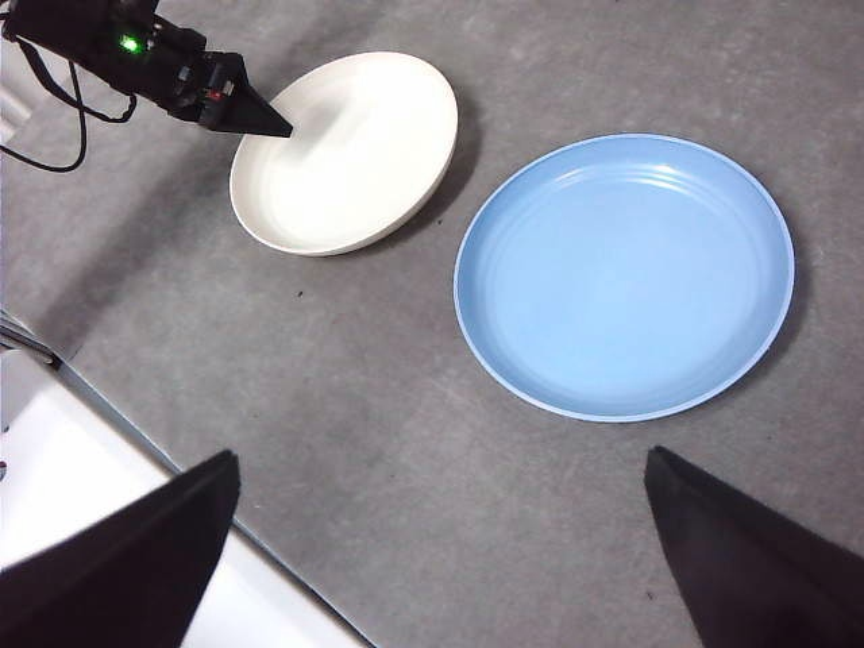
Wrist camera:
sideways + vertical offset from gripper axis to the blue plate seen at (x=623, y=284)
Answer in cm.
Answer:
Right 11cm / down 5cm
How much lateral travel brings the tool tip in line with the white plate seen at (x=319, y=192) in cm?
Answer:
Left 10cm
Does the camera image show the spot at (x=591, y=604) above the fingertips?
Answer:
No
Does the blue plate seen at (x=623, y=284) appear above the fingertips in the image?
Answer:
Yes
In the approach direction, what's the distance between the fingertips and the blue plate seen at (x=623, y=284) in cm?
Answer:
27cm
